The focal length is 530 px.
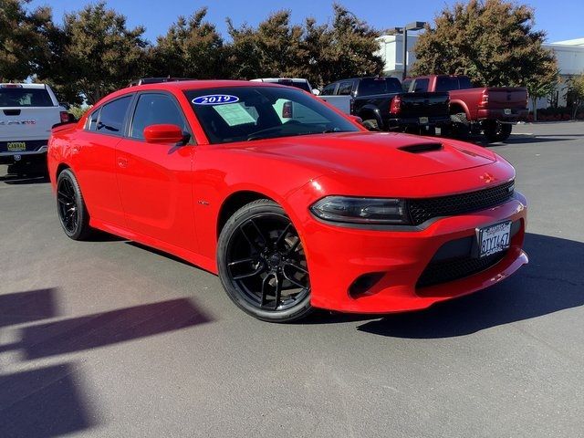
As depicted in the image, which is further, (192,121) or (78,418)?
(192,121)

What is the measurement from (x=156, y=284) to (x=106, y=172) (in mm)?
1240

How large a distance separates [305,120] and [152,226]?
152cm

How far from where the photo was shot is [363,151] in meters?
3.42

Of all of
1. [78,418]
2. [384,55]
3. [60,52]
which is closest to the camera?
[78,418]

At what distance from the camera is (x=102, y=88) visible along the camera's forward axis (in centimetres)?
2189

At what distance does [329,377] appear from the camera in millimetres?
2803

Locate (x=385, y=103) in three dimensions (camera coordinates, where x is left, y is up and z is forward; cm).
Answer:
(-250, 309, 1413)

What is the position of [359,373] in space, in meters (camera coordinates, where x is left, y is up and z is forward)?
(-0.36, -0.83, 2.83)

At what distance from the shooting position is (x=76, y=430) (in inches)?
95.2

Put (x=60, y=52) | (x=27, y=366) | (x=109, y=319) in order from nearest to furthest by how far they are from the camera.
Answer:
(x=27, y=366)
(x=109, y=319)
(x=60, y=52)

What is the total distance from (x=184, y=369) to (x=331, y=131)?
88.8 inches

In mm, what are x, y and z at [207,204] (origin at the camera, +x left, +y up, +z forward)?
(587, 98, 3674)

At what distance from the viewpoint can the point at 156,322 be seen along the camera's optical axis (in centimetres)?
357

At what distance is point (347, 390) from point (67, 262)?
3359mm

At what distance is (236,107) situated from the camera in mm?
4211

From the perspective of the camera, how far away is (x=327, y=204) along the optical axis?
296cm

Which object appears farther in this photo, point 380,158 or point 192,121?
point 192,121

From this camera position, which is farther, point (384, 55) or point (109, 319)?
point (384, 55)

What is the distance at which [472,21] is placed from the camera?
90.5 ft

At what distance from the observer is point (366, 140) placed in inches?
147

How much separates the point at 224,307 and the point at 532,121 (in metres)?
33.3

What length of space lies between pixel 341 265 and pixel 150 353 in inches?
49.7
